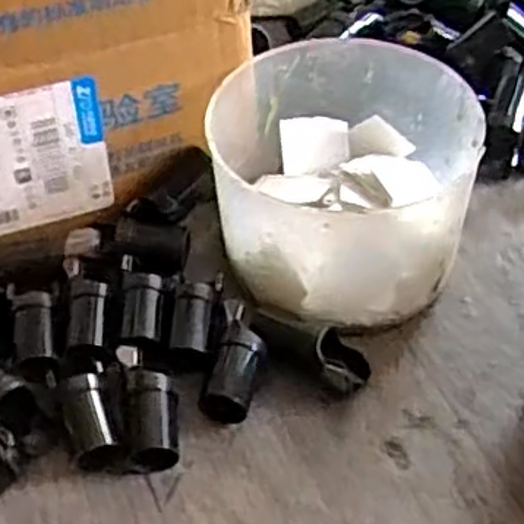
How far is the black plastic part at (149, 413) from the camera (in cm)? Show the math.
Endpoints: (150, 370), (154, 472)
True size ≈ 4.0 cm
Size in the image = √((154 − 150)² + (472 − 370)²) = 102 px
Focal length ≈ 870 px
Distance from the camera = focal length × true size / size in the image = 870 × 4.0 / 102 = 34.1 cm
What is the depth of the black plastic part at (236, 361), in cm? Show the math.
Endpoints: (242, 302), (213, 421)
True size ≈ 5.1 cm
Size in the image = √((242 − 213)² + (421 − 302)²) = 122 px
Distance from the camera = focal length × true size / size in the image = 870 × 5.1 / 122 = 36.4 cm
